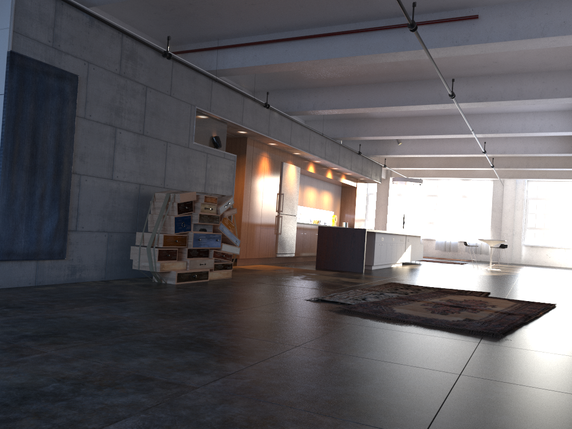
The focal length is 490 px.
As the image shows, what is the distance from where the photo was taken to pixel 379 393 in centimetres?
254

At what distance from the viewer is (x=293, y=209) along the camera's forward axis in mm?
12372

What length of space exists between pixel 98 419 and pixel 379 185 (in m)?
20.6

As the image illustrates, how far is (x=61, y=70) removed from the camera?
18.8ft

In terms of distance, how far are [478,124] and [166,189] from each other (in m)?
8.07

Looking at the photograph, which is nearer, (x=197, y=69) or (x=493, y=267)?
(x=197, y=69)

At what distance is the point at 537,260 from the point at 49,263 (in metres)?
20.9

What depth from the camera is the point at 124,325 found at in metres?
3.78

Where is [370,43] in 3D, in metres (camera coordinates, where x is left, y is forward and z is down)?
(-0.93, 7.27, -2.68)

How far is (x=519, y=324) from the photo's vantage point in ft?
16.2

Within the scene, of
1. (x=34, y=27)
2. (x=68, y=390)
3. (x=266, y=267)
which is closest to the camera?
(x=68, y=390)

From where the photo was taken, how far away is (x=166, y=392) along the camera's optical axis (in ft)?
7.69

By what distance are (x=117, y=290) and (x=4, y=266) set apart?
3.84 feet

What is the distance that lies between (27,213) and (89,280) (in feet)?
4.02

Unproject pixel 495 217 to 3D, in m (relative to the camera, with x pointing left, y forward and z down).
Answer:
(-8.59, 22.58, -0.38)

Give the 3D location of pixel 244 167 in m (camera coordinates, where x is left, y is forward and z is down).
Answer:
(1.30, 10.37, -1.22)

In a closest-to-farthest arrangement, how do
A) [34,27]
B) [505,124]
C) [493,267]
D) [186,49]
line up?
[34,27] → [186,49] → [505,124] → [493,267]

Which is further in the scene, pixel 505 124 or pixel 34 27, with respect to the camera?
pixel 505 124

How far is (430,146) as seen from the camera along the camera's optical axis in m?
15.5

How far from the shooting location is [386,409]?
91.2 inches

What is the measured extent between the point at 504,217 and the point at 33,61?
815 inches

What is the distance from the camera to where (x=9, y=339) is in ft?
10.3
